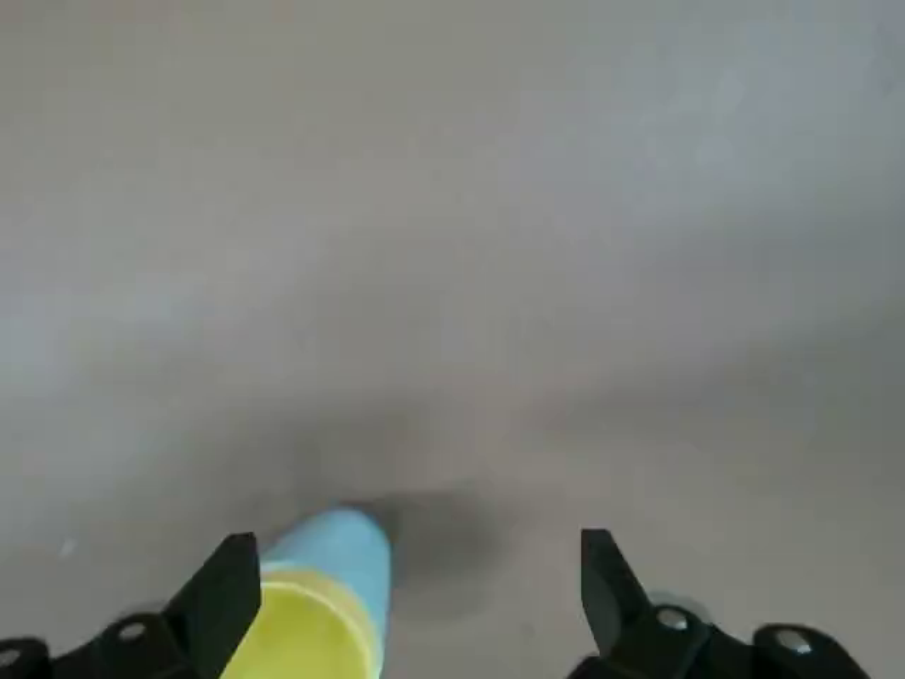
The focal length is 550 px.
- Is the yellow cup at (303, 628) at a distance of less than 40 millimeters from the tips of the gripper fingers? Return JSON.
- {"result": false}
